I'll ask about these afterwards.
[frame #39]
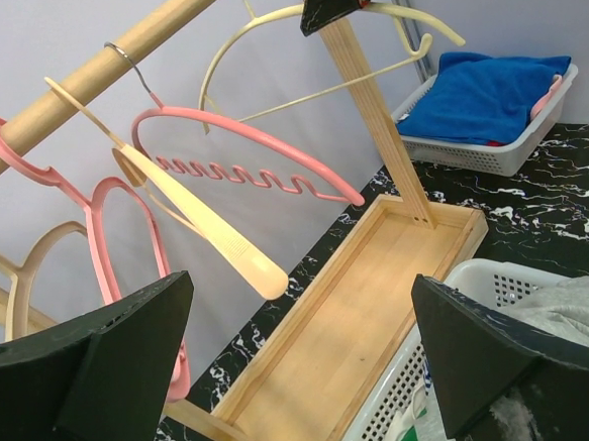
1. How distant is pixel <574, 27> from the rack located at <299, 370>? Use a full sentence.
In the real scene, the rack located at <299, 370> and pixel <574, 27> are separated by 81.1 cm, point to point.
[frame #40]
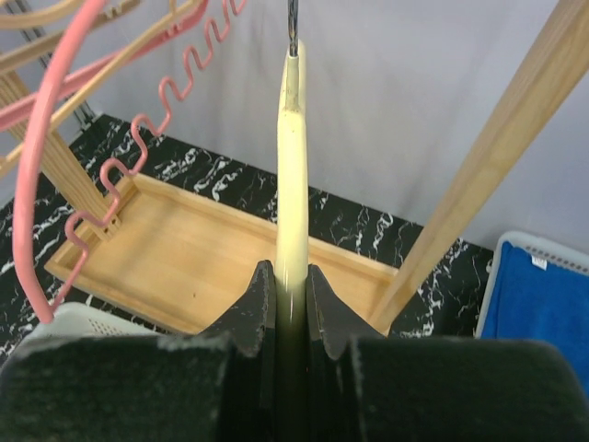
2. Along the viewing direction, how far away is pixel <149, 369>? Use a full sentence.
From the viewpoint of this photo, pixel <149, 369> is 3.2 cm away.
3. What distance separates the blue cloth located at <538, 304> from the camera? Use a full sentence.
Along the camera's viewing axis, the blue cloth located at <538, 304> is 52.3 cm out.
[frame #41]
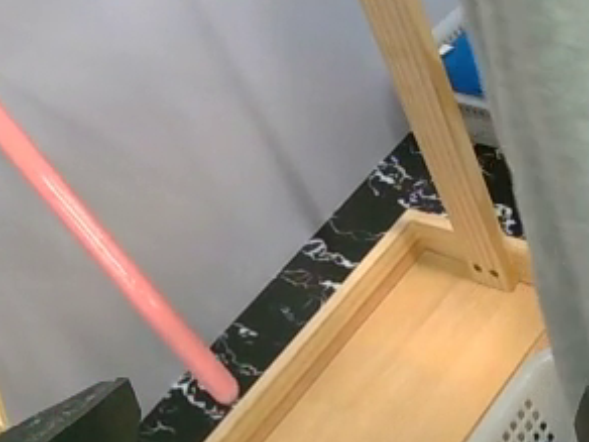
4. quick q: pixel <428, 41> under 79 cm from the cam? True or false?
True.
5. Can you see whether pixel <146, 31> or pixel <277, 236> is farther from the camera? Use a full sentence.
For pixel <146, 31> versus pixel <277, 236>, the deeper object is pixel <277, 236>.
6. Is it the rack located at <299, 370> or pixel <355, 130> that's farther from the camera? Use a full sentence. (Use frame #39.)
Given the rack located at <299, 370> and pixel <355, 130>, the farther one from the lens is pixel <355, 130>.
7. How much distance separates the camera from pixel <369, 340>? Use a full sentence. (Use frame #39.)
Pixel <369, 340> lies at roughly 67.3 cm from the camera.
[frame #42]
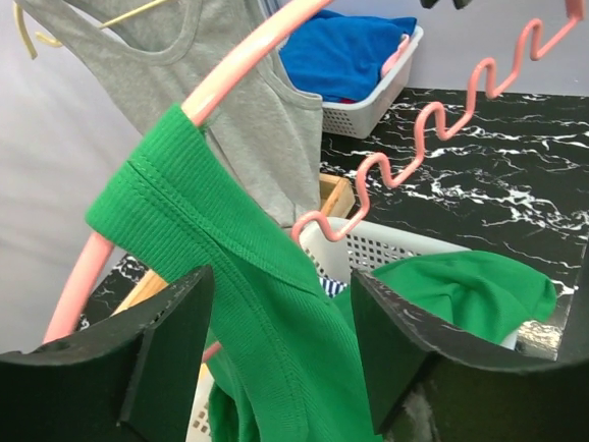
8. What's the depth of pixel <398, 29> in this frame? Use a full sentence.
The camera depth at pixel <398, 29> is 74.7 cm.
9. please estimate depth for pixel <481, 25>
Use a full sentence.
The depth of pixel <481, 25> is 71.8 cm.
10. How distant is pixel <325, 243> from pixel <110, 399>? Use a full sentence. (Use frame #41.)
A string stretched from pixel <110, 399> to pixel <325, 243> would measure 80.4 cm.
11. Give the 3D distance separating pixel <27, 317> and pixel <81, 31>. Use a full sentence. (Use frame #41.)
The distance of pixel <27, 317> from pixel <81, 31> is about 26.2 cm.
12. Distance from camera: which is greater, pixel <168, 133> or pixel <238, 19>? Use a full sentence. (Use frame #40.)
Comparing how far pixel <168, 133> and pixel <238, 19> are from the camera, the farther is pixel <168, 133>.
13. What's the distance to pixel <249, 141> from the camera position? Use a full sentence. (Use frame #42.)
The camera's distance to pixel <249, 141> comes out to 53.0 cm.
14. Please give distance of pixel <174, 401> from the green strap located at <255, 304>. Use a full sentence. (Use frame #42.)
The green strap located at <255, 304> lies at a distance from pixel <174, 401> of about 6.1 cm.
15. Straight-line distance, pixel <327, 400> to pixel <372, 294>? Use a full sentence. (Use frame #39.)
Pixel <327, 400> and pixel <372, 294> sit about 21.1 cm from each other.
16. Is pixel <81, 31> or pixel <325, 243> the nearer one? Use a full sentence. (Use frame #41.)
The nearer to the camera, of pixel <81, 31> and pixel <325, 243>, is pixel <81, 31>.
